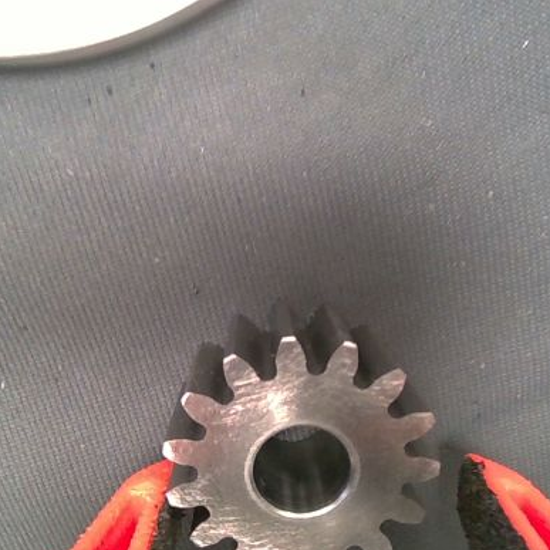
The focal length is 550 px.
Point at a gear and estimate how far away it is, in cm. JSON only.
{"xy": [310, 481], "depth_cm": 8.5}
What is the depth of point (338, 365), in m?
0.07
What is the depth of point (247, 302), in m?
0.10
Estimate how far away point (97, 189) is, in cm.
9.3
